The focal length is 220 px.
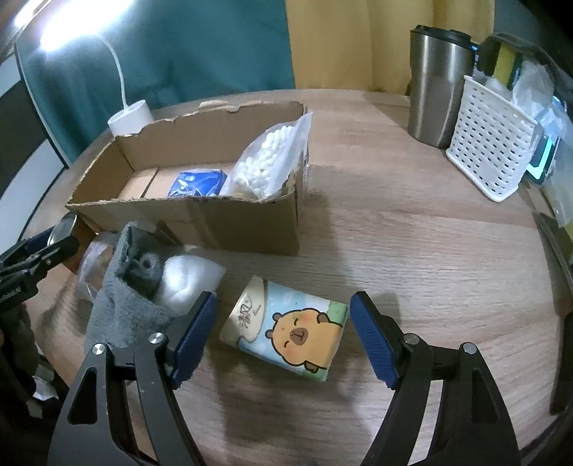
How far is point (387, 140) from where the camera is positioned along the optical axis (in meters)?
0.244

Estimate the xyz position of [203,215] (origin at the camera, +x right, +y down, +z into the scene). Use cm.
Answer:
(-4.9, -1.2, 13.3)

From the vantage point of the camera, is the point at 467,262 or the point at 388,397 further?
the point at 467,262

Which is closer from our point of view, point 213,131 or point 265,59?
point 213,131

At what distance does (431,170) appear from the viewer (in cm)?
20.2

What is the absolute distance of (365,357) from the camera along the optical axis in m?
0.115

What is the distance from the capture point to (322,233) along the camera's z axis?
17.3cm

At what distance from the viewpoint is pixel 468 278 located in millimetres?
128

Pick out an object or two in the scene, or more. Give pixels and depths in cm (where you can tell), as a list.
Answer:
- steel tumbler [438,82]: 15.9 cm
- grey cloth [125,297]: 9.2 cm
- clear bag [186,280]
- blue packet [198,182]: 19.6 cm
- torn cardboard box [201,222]: 14.2 cm
- cartoon bear [286,328]: 11.1 cm

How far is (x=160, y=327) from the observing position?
0.088 metres

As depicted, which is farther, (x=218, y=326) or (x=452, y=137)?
(x=452, y=137)

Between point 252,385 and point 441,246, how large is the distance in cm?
17.7

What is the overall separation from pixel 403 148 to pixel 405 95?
246 mm

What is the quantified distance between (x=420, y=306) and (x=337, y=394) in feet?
0.267

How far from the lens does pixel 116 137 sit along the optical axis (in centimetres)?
21.6

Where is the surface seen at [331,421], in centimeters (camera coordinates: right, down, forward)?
(2.9, 11.1, 9.4)

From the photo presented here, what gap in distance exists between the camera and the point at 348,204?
18.8 cm

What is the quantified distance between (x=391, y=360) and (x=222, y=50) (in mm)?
523
